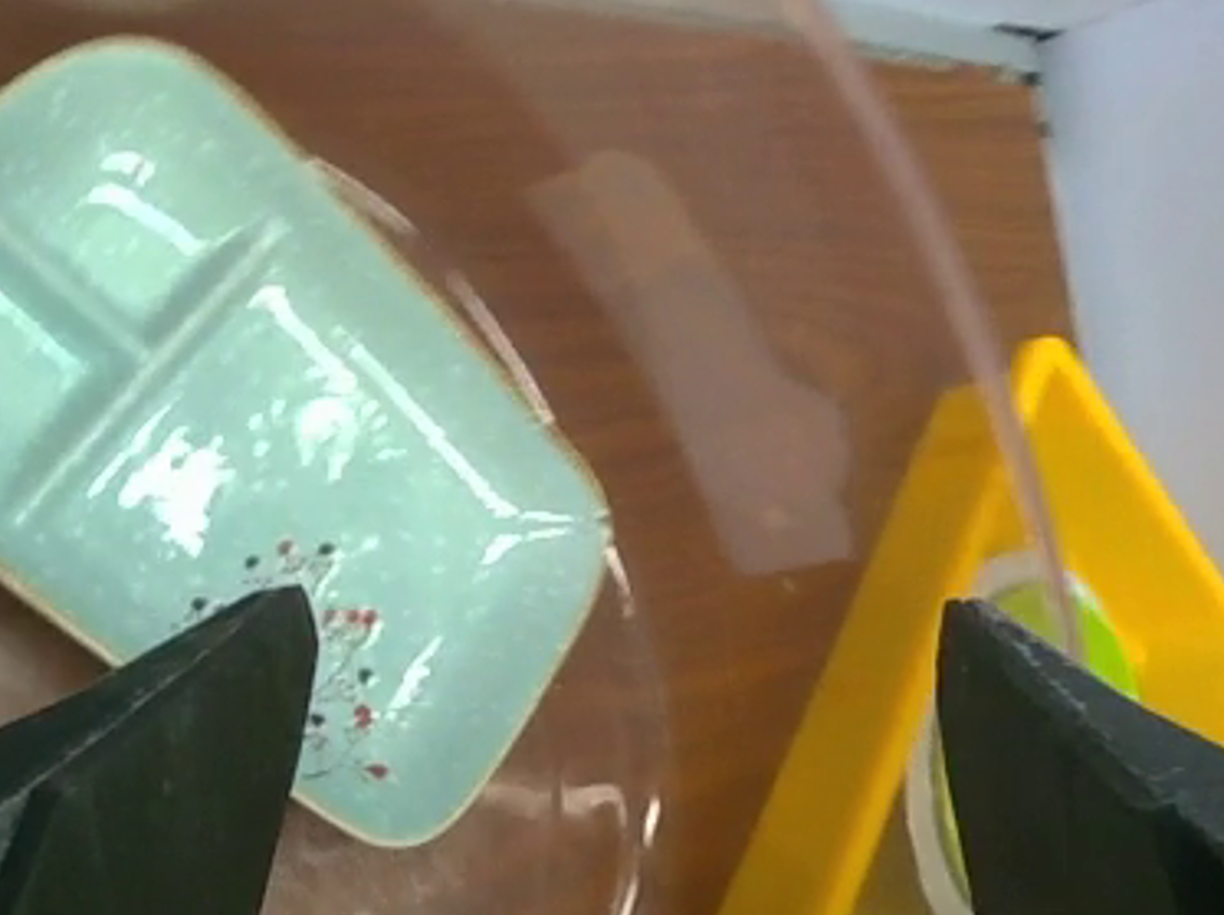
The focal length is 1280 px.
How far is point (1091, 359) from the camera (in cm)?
76.9
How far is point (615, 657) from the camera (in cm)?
44.2
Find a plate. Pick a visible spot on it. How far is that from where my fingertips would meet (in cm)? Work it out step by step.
Where the fingertips would meet: pixel (619, 622), depth ≈ 14.8 cm
Plate: pixel (113, 342), depth ≈ 33.0 cm
Ahead = object depth − fingertip depth = 33.0 − 14.8 = 18.2 cm
Right of the fingertips ≈ -14.1 cm
Down from the fingertips ≈ -4.2 cm
Total distance = √(ahead² + right² + down²) = √(18.2² + (-14.1)² + (-4.2)²) = 23.4 cm
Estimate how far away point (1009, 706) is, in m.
0.115
